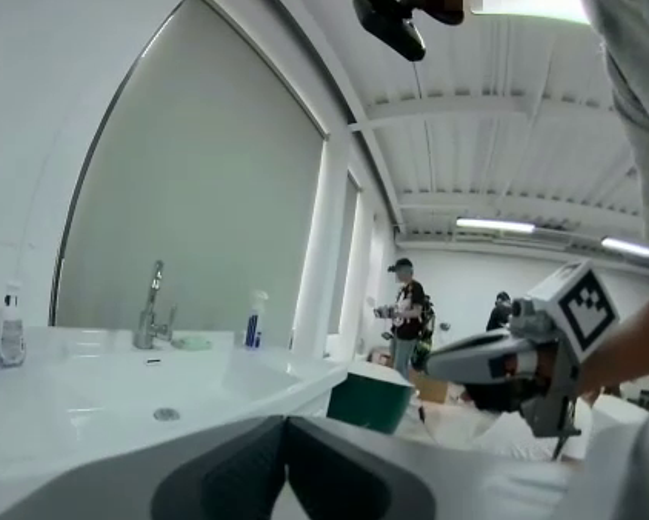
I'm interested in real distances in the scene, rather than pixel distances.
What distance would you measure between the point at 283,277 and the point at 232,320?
52.1cm

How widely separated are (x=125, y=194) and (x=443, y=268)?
464.2cm

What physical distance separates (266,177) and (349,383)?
1.293 meters

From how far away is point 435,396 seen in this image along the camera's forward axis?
2557 millimetres

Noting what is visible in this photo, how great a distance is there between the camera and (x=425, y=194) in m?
3.478

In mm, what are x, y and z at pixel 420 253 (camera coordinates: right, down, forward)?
(1846, -162, 4469)

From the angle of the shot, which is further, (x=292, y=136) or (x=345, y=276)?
(x=345, y=276)

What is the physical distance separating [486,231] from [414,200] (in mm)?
1554

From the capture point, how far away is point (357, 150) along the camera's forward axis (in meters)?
2.408

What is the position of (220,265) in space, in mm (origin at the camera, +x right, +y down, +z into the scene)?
(-512, 16, 1075)

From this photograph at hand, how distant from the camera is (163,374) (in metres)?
0.456

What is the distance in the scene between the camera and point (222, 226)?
108.3cm

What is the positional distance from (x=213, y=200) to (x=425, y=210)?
11.781ft

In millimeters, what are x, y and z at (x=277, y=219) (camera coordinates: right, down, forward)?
(-297, -269, 1488)

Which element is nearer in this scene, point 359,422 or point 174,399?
point 174,399

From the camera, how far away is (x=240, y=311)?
1.208 m

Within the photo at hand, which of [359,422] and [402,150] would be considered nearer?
[359,422]

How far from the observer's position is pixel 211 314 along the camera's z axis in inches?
40.24

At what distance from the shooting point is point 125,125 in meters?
0.625

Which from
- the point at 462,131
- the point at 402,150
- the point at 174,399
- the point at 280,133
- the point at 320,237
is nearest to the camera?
the point at 174,399

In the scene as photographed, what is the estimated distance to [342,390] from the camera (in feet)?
3.716

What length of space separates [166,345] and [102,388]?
252 mm

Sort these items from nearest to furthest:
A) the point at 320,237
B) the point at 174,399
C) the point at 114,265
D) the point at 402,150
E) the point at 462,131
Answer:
the point at 174,399
the point at 114,265
the point at 320,237
the point at 462,131
the point at 402,150
